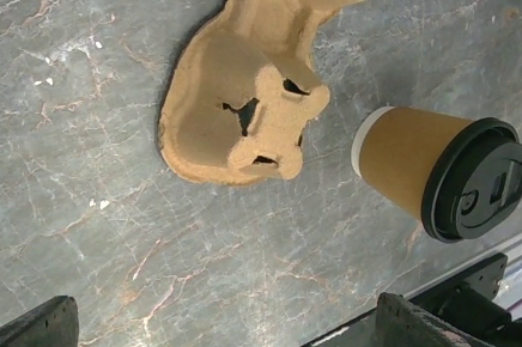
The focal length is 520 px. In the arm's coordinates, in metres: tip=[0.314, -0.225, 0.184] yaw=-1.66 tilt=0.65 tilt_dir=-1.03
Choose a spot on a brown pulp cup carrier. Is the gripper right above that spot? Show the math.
Brown pulp cup carrier: pixel (246, 96)
Where the gripper would land: (57, 139)
Gap right in the image ≈ 0.095 m
Gap up in the image ≈ 0.018 m
Image right, in the arm's axes = (cos(yaw), sin(yaw)) = (cos(-1.66), sin(-1.66)) = (-0.089, -0.996)
Image up, in the arm's axes = (-sin(yaw), cos(yaw)) = (0.996, -0.089)
Move = gap right × image right + gap up × image up = 0.095 × (-0.089, -0.996) + 0.018 × (0.996, -0.089) = (0.009, -0.096) m
Target = tip + move = (0.314, -0.225) + (0.009, -0.096) = (0.323, -0.321) m
Length of the move = √(0.009² + (-0.096)²) = 0.096 m
Lined up (within 0.02 m)? 0.096 ≥ 0.02, so no
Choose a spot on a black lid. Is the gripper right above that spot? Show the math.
Black lid: pixel (478, 183)
Where the gripper would land: (57, 139)
Gap right in the image ≈ 0.234 m
Gap up in the image ≈ -0.044 m
Image right, in the arm's axes = (cos(yaw), sin(yaw)) = (cos(-1.66), sin(-1.66)) = (-0.089, -0.996)
Image up, in the arm's axes = (-sin(yaw), cos(yaw)) = (0.996, -0.089)
Move = gap right × image right + gap up × image up = 0.234 × (-0.089, -0.996) + (-0.044) × (0.996, -0.089) = (-0.065, -0.229) m
Target = tip + move = (0.314, -0.225) + (-0.065, -0.229) = (0.249, -0.454) m
Length of the move = √((-0.065)² + (-0.229)²) = 0.238 m
Lined up (within 0.02 m)? 0.238 ≥ 0.02, so no
